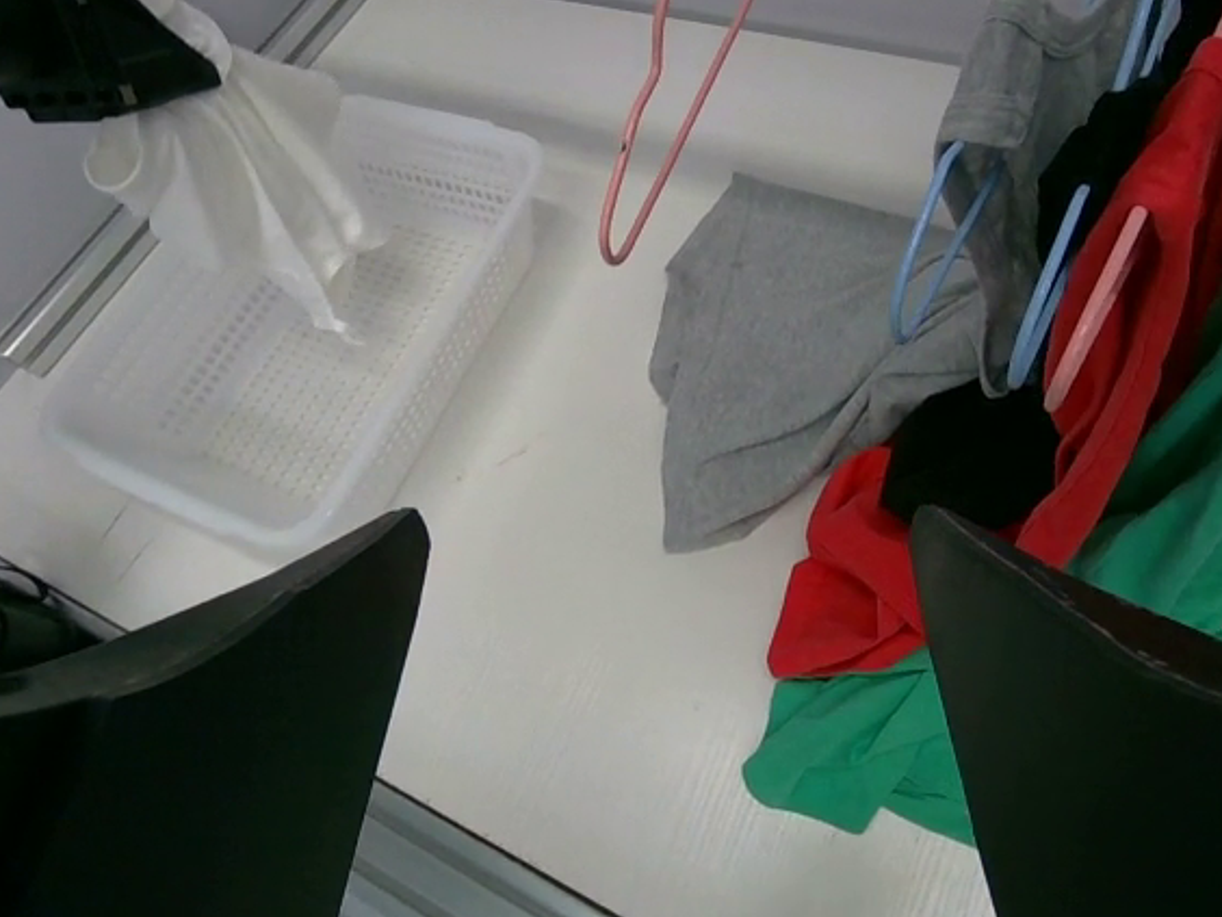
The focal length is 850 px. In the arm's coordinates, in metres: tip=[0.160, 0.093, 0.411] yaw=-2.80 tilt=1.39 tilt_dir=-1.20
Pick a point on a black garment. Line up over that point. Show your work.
Black garment: at (969, 454)
Going straight down, the gripper lands at: (783, 784)
Error right in the picture ≈ 0.116 m
Error up in the picture ≈ 0.156 m
Picture right, in the arm's axes = (cos(yaw), sin(yaw)) = (cos(-2.80), sin(-2.80)) = (-0.942, -0.335)
Picture up, in the arm's axes = (-sin(yaw), cos(yaw)) = (0.335, -0.942)
Move = error right × picture right + error up × picture up = 0.116 × (-0.942, -0.335) + 0.156 × (0.335, -0.942) = (-0.057, -0.186) m
Goal = tip + move = (0.160, 0.093) + (-0.057, -0.186) = (0.103, -0.093) m
Length of the move = √((-0.057)² + (-0.186)²) = 0.195 m
Already lined up (within 0.02 m)? 0.195 ≥ 0.02, so no
